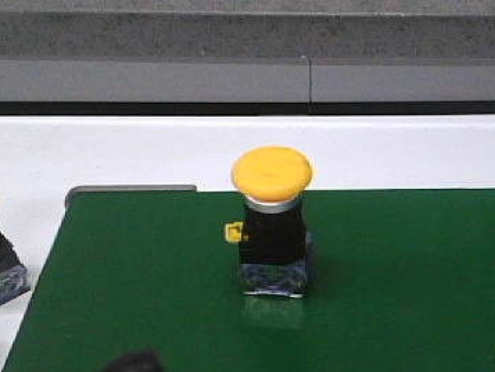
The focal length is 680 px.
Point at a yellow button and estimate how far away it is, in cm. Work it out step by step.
Position in the image: (268, 175)
Opposite edges: (232, 174), (311, 174)
Span in the image = 311 - 232 = 79 px
Actual span ≈ 3.7 cm
Depth = focal length * actual span / span in the image = 680 * 3.7 / 79 = 31.8 cm
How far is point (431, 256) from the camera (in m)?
0.382
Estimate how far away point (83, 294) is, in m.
0.356
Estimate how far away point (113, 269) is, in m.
0.370
